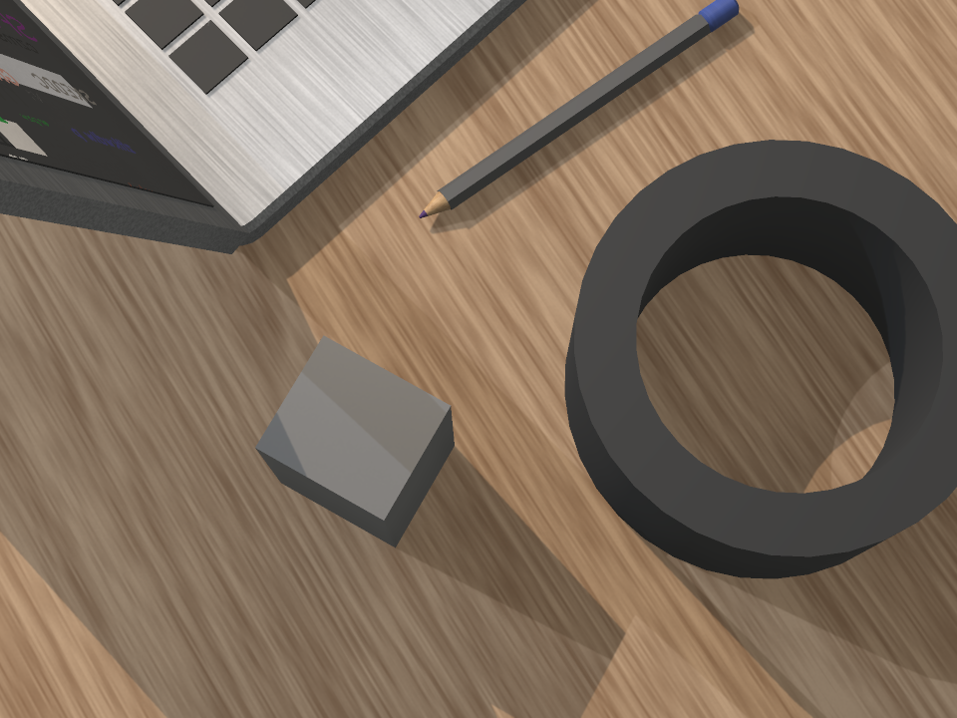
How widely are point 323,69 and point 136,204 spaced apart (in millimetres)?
96

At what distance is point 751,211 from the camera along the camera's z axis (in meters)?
0.413

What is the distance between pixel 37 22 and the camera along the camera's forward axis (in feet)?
1.477

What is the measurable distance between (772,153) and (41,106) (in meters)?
0.181

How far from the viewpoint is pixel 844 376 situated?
44.1 centimetres

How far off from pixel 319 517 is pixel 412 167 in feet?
0.341

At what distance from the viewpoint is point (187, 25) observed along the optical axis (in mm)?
453

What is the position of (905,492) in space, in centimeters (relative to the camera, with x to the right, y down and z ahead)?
(10.3, 3.2, 38.5)

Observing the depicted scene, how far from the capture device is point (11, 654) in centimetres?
42.4

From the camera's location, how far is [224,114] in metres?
0.448

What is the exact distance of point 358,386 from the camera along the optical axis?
0.389 meters

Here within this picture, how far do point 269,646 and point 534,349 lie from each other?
0.108m

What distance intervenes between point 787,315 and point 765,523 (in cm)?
8.3

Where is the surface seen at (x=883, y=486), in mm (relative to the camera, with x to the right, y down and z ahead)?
(98, 31, 385)

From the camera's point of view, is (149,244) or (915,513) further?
(149,244)

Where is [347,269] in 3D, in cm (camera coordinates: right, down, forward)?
(-3.7, -2.5, 45.0)

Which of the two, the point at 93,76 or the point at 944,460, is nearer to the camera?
the point at 944,460

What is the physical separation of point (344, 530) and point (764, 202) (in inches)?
5.57

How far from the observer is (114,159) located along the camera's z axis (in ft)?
1.285

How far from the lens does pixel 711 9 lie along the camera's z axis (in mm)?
461
